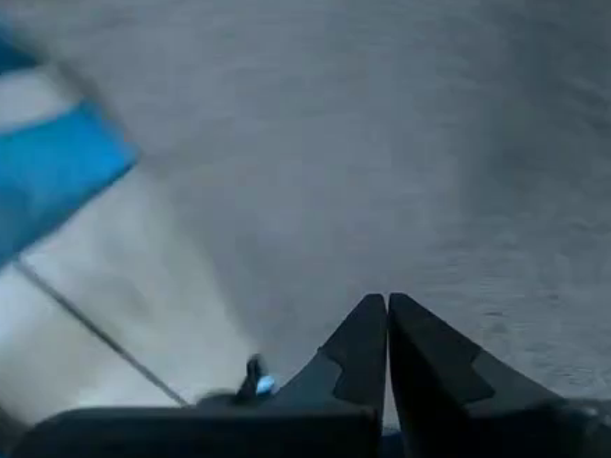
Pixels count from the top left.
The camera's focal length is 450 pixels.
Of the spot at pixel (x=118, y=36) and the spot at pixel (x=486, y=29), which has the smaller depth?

It looks like the spot at pixel (x=486, y=29) is nearer.

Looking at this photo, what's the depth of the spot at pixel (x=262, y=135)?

Looks like 15.8 cm.

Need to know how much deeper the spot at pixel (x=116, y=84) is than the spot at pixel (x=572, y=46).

6.3 cm farther.

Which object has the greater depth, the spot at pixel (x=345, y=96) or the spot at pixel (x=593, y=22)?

It's the spot at pixel (x=345, y=96).

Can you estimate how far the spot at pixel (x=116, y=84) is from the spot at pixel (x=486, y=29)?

It comes to 12.9 cm.

